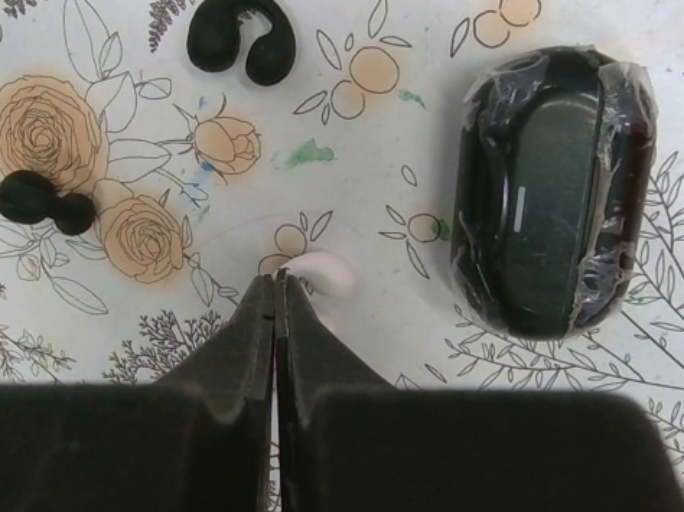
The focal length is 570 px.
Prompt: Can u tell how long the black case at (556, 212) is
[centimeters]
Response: approximately 6.4 centimeters

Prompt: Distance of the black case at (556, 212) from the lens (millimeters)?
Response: approximately 119 millimeters

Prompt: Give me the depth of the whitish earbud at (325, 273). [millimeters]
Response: approximately 156 millimeters

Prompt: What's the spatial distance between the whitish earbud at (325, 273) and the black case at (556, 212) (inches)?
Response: approximately 2.4 inches

